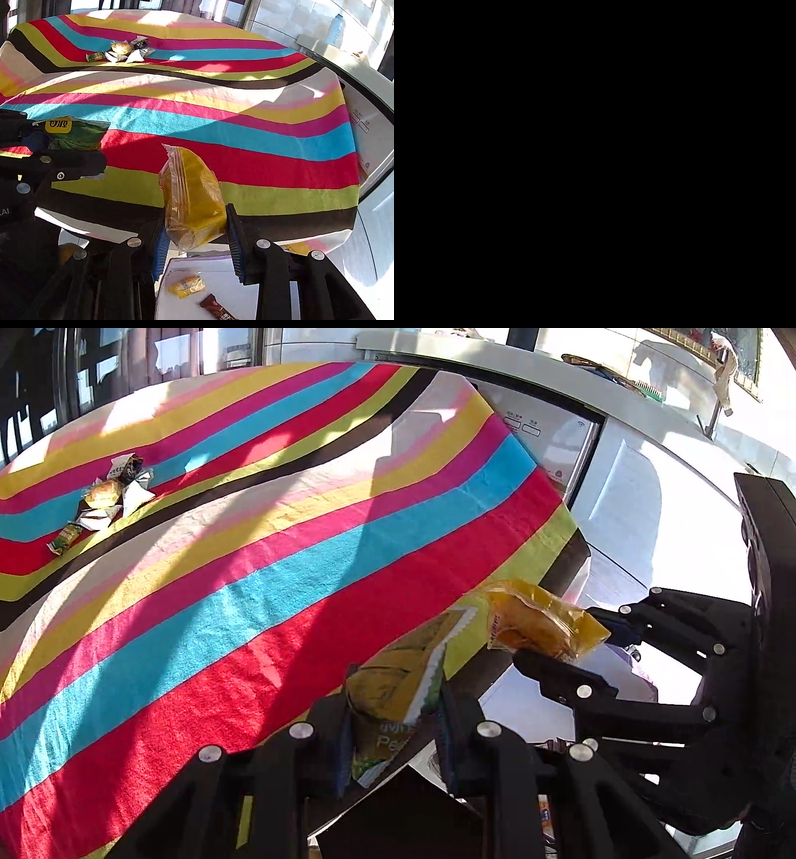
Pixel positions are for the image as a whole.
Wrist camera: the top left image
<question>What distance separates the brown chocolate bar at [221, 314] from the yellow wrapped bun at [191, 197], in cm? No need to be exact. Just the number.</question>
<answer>31</answer>
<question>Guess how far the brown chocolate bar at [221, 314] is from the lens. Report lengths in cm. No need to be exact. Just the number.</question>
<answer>25</answer>
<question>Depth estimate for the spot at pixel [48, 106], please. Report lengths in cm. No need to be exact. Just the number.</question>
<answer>24</answer>
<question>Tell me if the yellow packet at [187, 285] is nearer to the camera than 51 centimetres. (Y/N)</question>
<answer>Y.</answer>
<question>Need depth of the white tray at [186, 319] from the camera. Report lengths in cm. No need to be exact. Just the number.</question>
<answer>24</answer>
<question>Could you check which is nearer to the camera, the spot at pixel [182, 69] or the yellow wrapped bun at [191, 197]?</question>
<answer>yellow wrapped bun at [191, 197]</answer>
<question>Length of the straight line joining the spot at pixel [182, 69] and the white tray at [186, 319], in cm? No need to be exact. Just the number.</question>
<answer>60</answer>
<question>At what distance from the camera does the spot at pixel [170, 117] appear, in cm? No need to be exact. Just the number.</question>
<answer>28</answer>
